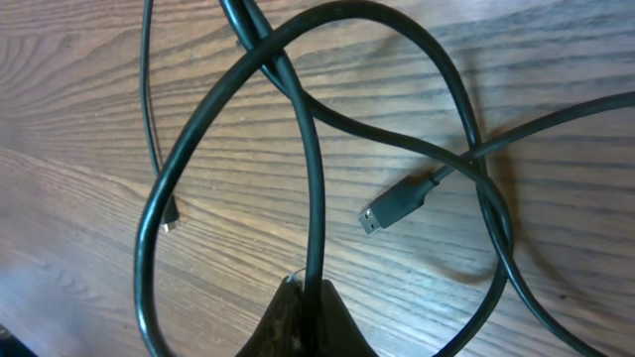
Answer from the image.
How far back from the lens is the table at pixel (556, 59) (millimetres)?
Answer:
117 millimetres
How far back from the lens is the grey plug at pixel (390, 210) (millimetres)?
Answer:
159 millimetres
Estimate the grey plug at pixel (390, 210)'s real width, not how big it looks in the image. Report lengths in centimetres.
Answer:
1.5 centimetres
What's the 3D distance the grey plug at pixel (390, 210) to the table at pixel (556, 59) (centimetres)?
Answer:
8.9 centimetres
